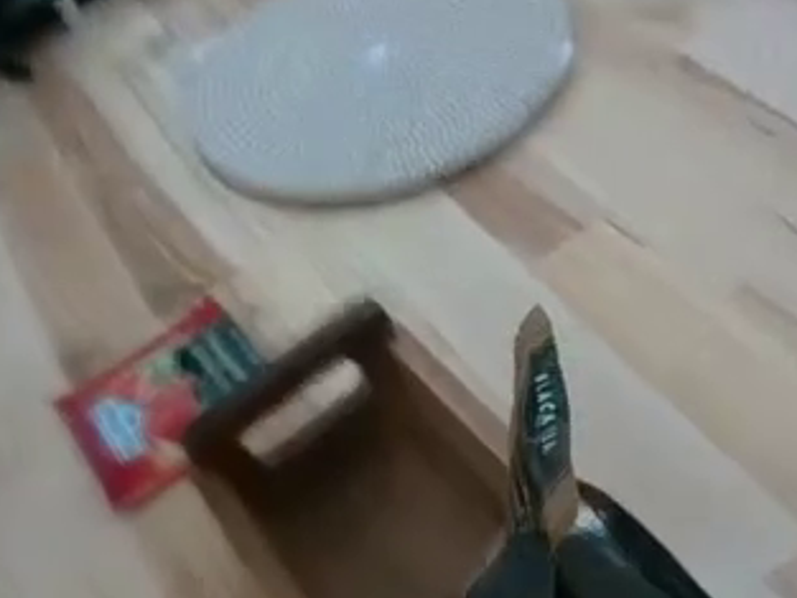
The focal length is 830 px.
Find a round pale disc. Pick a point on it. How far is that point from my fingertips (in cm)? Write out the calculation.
Where the fingertips would meet: at (549, 562), depth ~ 10.9 cm
Round pale disc: at (390, 69), depth ~ 39.9 cm
Ahead = object depth - fingertip depth = 39.9 - 10.9 = 29.0 cm
Right of the fingertips ~ -4.9 cm
Down from the fingertips ~ -18.9 cm
Distance = sqrt(ahead**2 + right**2 + down**2) = sqrt(29.0**2 + (-4.9)**2 + (-18.9)**2) = 35.0 cm
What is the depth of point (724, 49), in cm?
37.4
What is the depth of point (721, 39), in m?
0.38
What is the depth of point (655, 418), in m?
0.28
